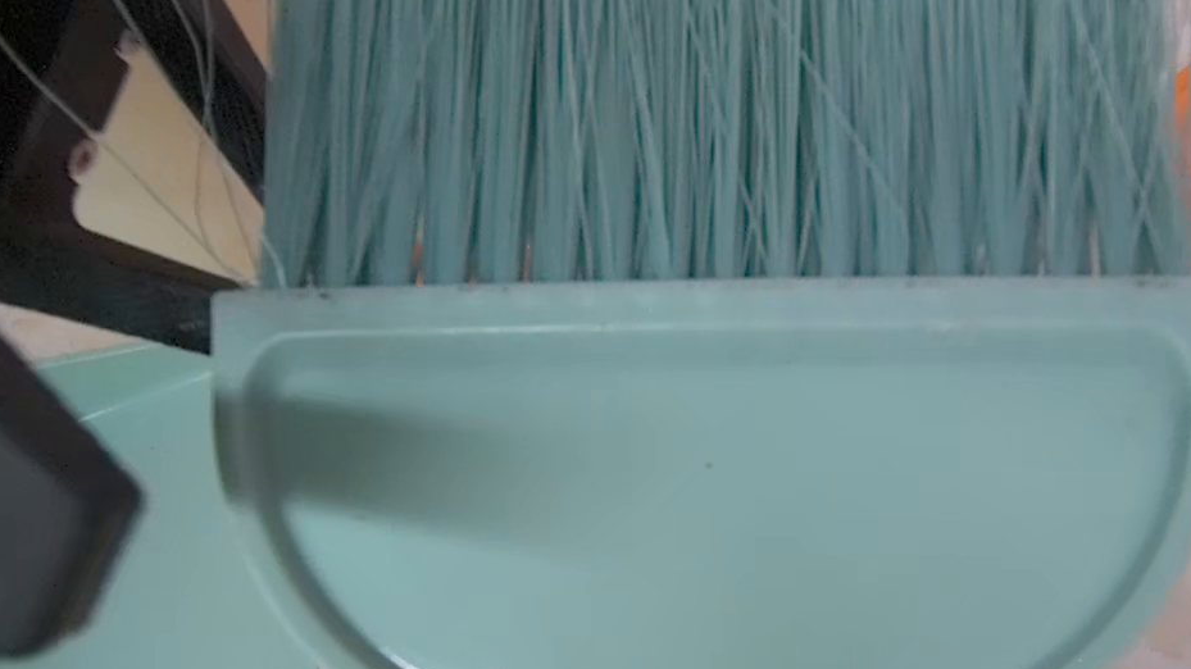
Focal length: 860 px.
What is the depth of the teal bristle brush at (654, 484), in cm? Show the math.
Physical span ≈ 11.7 cm
Edges: (218, 423), (1184, 560)
Span in the image = √((1184 - 218)² + (560 - 423)²) = 976 px
Distance from the camera = focal length · physical span / span in the image = 860 · 11.7 / 976 = 10.3 cm
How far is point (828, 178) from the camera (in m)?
0.108
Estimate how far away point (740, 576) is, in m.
0.100
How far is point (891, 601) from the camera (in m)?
0.099
